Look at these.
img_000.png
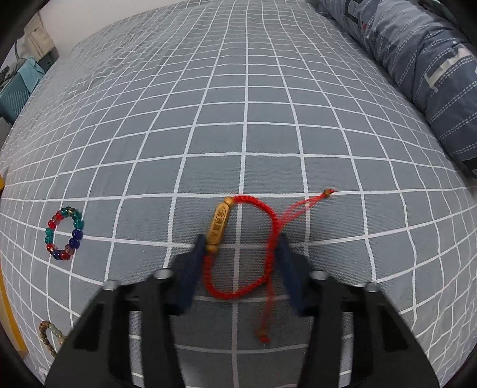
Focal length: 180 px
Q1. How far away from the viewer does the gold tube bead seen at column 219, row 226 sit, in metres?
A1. 0.119 m

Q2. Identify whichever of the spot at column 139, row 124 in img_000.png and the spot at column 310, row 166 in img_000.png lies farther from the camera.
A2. The spot at column 139, row 124 in img_000.png

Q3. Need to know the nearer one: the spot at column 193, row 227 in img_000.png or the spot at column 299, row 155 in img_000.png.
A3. The spot at column 193, row 227 in img_000.png

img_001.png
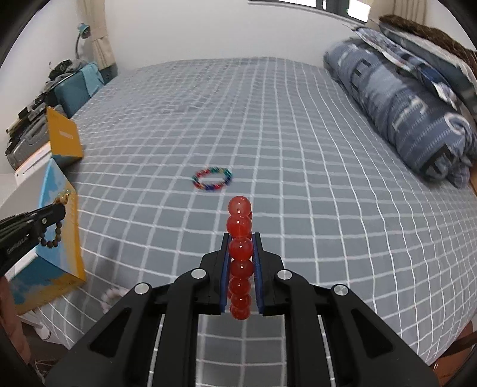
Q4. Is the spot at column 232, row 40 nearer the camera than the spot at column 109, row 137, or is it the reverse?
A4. The spot at column 109, row 137

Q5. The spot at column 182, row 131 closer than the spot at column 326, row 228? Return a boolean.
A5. False

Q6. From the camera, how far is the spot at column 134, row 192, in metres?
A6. 0.310 m

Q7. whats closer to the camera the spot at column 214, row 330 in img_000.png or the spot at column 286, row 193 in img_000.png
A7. The spot at column 214, row 330 in img_000.png

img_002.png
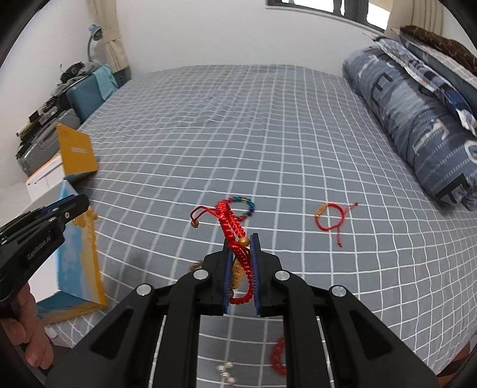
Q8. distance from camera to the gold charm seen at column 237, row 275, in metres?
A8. 0.113 m

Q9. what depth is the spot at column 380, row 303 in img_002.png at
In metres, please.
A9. 0.200 m

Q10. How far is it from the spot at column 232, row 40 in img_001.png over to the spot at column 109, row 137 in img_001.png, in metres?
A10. 0.860 m

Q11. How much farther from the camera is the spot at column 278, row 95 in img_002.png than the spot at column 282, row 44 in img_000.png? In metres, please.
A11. 0.406 m

